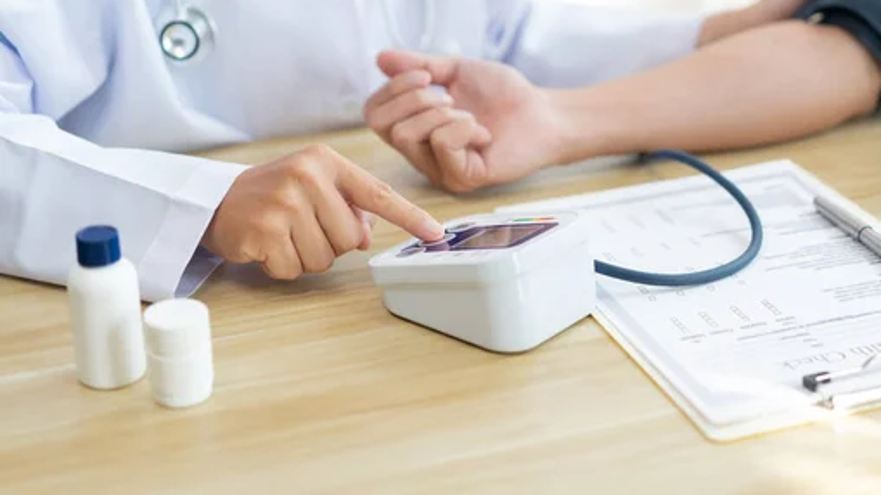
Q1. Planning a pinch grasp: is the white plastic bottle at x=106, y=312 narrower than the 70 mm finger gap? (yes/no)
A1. Yes

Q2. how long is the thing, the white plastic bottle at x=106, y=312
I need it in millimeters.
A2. 93 mm

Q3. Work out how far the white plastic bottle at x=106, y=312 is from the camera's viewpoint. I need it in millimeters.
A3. 1043 mm

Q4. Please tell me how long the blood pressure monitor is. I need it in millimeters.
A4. 130 mm

